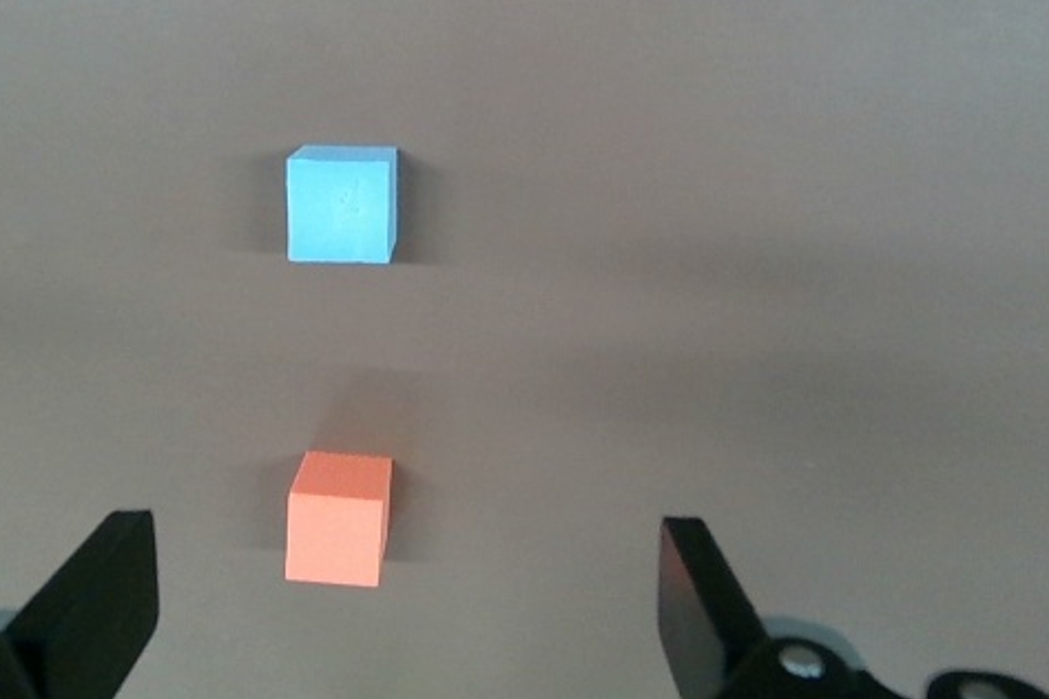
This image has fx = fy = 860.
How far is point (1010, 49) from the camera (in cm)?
53.4
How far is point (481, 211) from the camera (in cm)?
55.8
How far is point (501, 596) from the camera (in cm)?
62.3
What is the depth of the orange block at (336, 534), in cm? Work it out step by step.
Actual span ≈ 8.2 cm
Edges: (332, 581), (343, 454)
Apparent span = sqrt((343 - 332)^2 + (581 - 454)^2) = 127 px
Depth = focal length * actual span / apparent span = 860 * 8.2 / 127 = 55.5 cm
